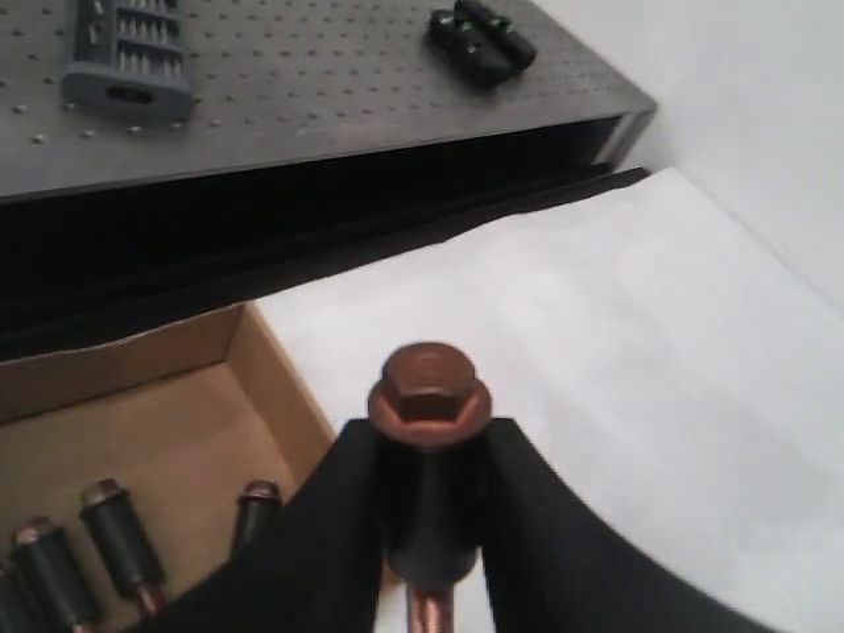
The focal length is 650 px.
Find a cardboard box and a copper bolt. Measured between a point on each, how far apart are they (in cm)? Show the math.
Cardboard box: pixel (194, 408), depth ≈ 35.8 cm
Copper bolt: pixel (429, 401), depth ≈ 9.9 cm
Difference in the image plane ≈ 13.5 cm
Depth difference = 35.8 − 9.9 = 25.9 cm
Straight-line distance = √(difference in the image plane² + depth difference²) = √(13.5² + 25.9²) = 29.2 cm
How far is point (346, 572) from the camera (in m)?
0.073
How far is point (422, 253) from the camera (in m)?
0.541
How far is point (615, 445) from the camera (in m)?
0.471
